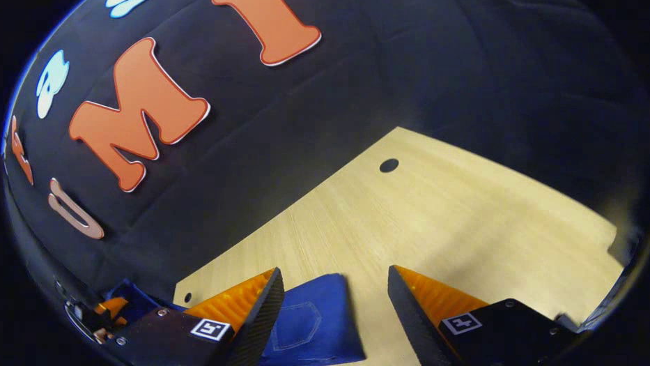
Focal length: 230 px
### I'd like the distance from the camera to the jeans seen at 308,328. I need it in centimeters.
31.1 centimeters.

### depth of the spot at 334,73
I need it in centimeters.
52.6 centimeters.

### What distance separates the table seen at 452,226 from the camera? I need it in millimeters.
344 millimeters.

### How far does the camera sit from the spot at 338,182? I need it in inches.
26.0 inches.

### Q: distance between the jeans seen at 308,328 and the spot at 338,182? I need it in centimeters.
45.9 centimeters.

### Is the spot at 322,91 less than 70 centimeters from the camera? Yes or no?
Yes.

